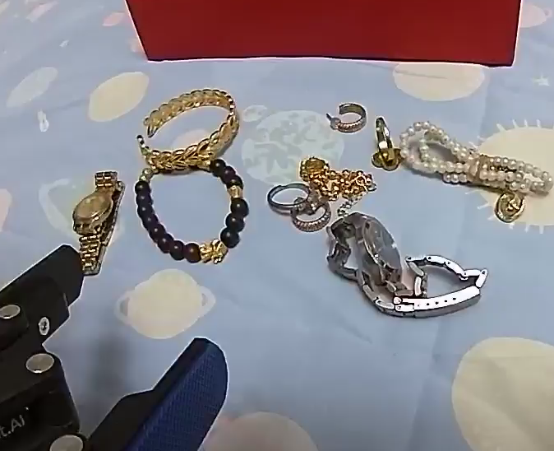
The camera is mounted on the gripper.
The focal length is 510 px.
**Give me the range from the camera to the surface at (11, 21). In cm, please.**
46.6 centimetres

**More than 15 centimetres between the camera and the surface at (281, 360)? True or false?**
True

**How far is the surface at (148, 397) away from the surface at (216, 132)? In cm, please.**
17.7 centimetres

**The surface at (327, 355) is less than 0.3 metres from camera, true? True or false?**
True

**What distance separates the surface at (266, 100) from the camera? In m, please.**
0.275 metres

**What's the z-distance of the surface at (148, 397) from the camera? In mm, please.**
92 millimetres

